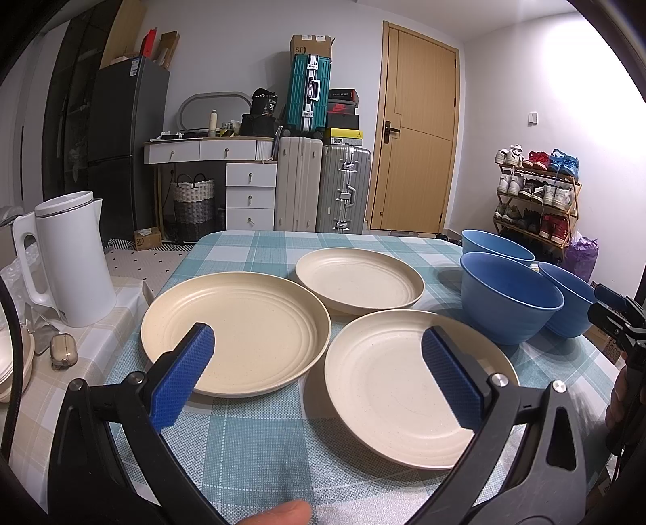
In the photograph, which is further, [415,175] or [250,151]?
[415,175]

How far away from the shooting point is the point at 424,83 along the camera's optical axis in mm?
2386

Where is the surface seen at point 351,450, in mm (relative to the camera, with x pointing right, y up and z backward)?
(33, -178, -170)

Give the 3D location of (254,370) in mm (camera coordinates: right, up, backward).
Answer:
(-67, -130, -248)

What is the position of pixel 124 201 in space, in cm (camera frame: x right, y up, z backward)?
(-176.0, 47.5, -174.6)

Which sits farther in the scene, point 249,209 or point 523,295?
point 249,209

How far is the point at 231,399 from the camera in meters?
0.212

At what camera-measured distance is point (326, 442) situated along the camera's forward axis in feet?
0.583

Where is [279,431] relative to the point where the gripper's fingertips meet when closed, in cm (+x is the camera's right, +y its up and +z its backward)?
(-3.3, -13.1, -5.5)

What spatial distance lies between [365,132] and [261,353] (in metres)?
2.800

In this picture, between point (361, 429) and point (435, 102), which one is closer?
point (361, 429)

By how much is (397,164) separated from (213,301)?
288.1 centimetres

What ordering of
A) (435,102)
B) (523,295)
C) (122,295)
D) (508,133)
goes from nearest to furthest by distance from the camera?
(523,295) → (122,295) → (508,133) → (435,102)

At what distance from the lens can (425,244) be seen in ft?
2.554

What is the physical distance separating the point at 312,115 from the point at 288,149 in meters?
0.398

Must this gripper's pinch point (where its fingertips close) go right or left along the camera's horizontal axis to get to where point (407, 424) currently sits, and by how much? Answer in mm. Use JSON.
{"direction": "right", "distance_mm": 87}

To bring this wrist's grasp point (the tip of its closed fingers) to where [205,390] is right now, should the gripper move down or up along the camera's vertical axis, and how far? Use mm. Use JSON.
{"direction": "down", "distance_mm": 92}

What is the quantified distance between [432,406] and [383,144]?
2.909 m

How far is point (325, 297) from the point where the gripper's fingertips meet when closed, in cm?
24.2

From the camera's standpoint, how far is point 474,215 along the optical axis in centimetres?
260.7

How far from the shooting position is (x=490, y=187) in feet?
7.536

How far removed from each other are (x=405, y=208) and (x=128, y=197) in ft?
10.137

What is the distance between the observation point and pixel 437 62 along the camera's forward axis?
2271mm

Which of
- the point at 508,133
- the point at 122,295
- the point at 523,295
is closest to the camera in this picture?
the point at 523,295

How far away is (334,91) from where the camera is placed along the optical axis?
81.12 inches

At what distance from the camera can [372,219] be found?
2.964 m

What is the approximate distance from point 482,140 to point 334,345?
10.798ft
